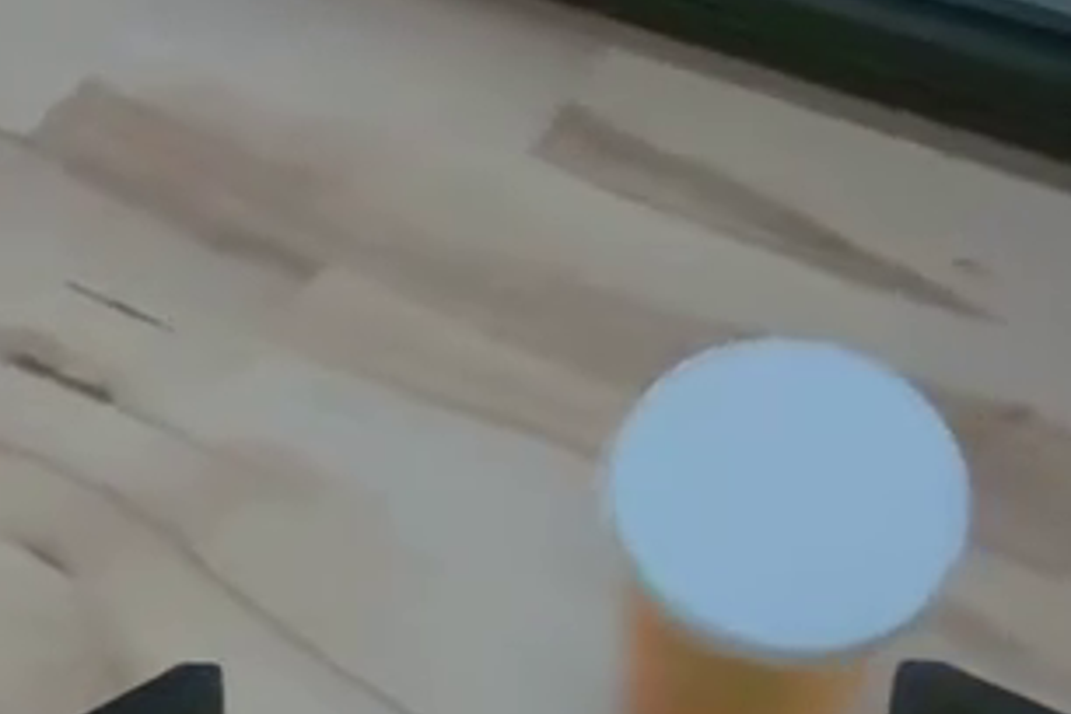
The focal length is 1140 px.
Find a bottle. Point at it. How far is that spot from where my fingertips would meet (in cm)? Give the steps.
Where the fingertips would meet: pixel (563, 707), depth ≈ 10.9 cm
Bottle: pixel (782, 589), depth ≈ 13.9 cm
Ahead = object depth - fingertip depth = 13.9 - 10.9 = 3.0 cm
Right of the fingertips ≈ 3.0 cm
Down from the fingertips ≈ -0.9 cm
Straight-line distance = √(ahead² + right² + down²) = √(3.0² + 3.0² + (-0.9)²) = 4.3 cm
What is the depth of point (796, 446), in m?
0.15
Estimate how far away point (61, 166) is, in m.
0.28
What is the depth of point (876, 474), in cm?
14.4
